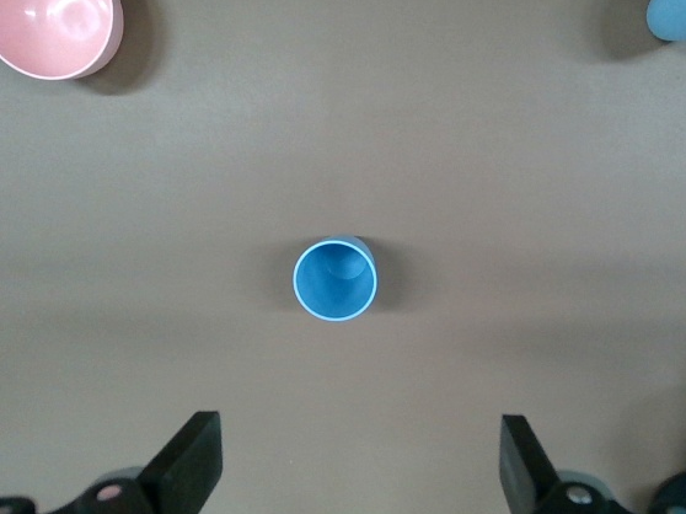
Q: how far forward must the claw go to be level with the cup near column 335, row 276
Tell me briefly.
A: 382 mm or so.
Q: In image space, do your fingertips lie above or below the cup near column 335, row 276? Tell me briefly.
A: In the image, the fingertips are below the cup near column 335, row 276.
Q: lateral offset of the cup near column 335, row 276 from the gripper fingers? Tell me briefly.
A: Should be 56 mm to the left.
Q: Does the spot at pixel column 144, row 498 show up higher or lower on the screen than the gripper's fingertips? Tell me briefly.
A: In the photo, the spot at pixel column 144, row 498 appears lower than the gripper's fingertips.
